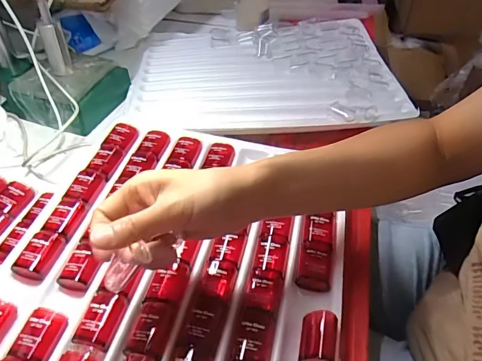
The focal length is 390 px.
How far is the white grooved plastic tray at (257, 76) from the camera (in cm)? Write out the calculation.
Opposite edges: (130, 98), (397, 80)
Real size: about 42.0 cm
Apparent size = sqrt((397 - 130)^2 + (98 - 80)^2) = 268 px
Distance = focal length * real size / apparent size = 390 * 42.0 / 268 = 61.1 cm
